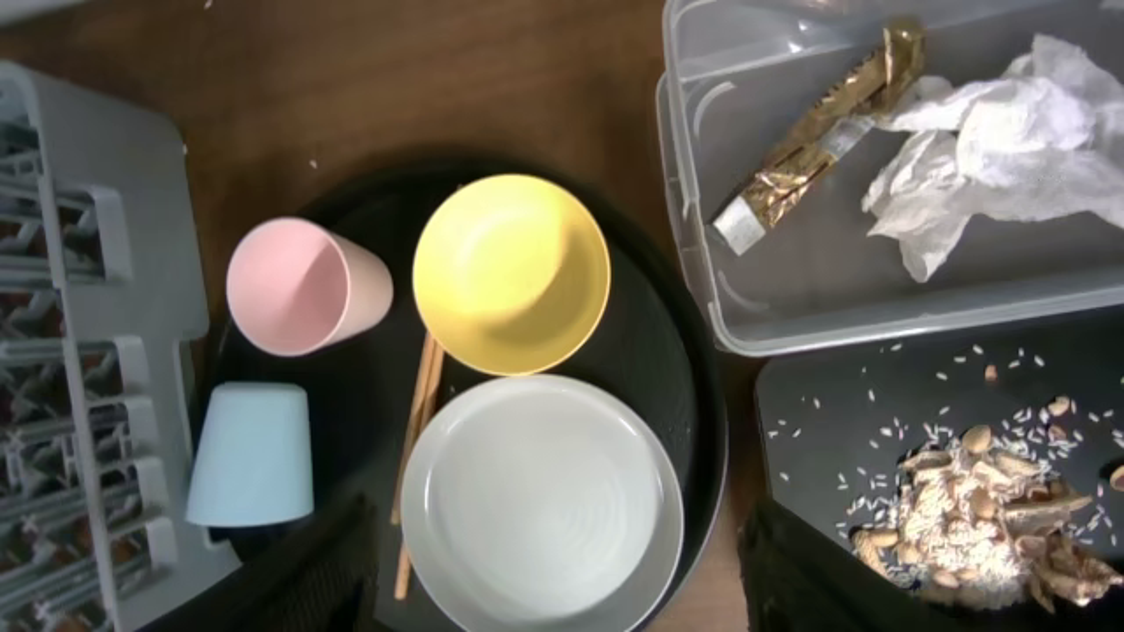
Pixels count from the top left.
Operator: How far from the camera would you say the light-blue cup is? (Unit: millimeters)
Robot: 353
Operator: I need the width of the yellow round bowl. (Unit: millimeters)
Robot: 125
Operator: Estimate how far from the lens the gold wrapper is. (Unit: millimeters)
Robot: 341
